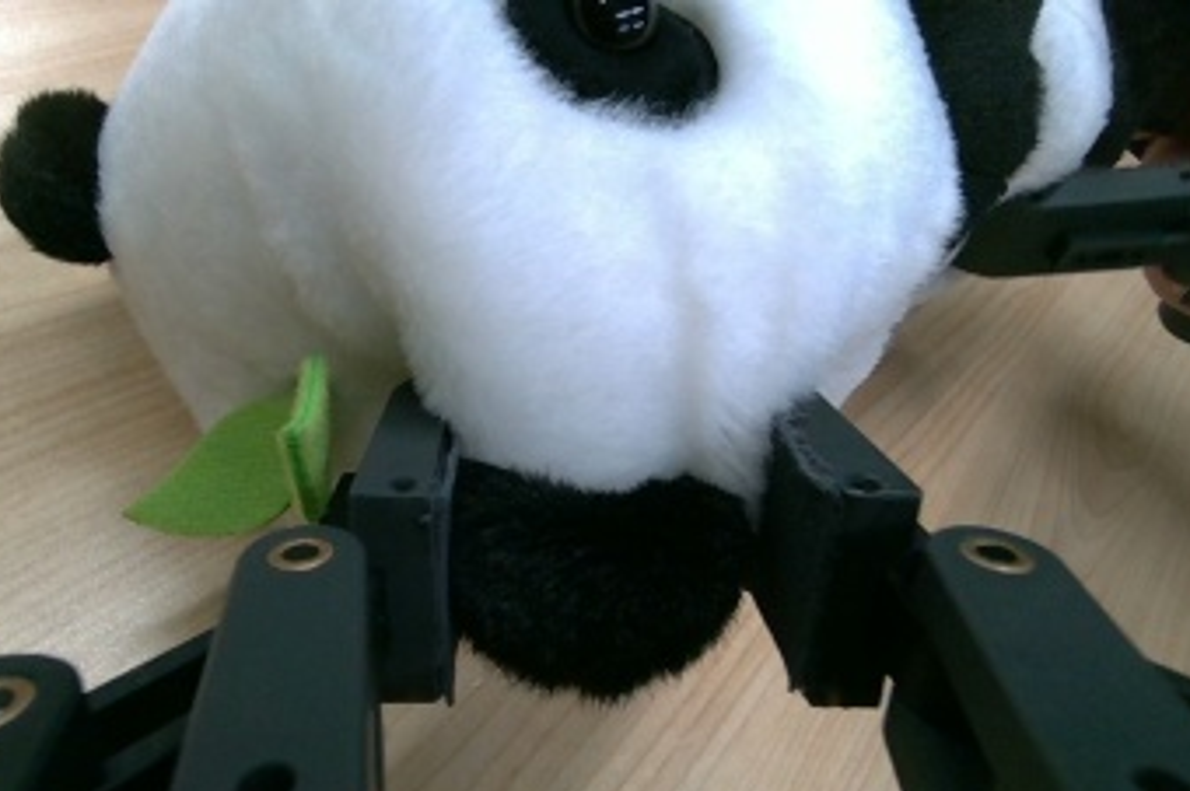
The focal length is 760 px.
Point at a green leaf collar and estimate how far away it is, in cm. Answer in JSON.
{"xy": [239, 474], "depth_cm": 12.8}
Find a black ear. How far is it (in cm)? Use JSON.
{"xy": [593, 614], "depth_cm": 9.4}
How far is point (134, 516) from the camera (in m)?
0.129
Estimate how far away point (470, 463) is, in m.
0.095
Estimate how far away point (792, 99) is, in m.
0.091
